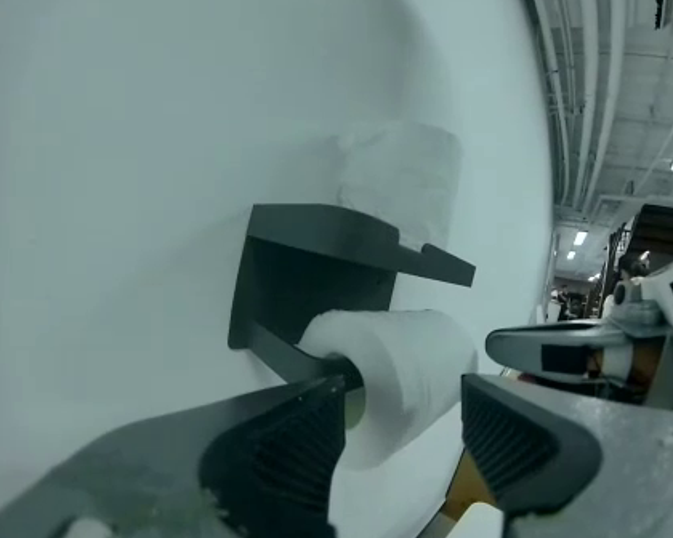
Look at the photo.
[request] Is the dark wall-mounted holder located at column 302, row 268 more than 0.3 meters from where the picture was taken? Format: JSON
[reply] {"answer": false}
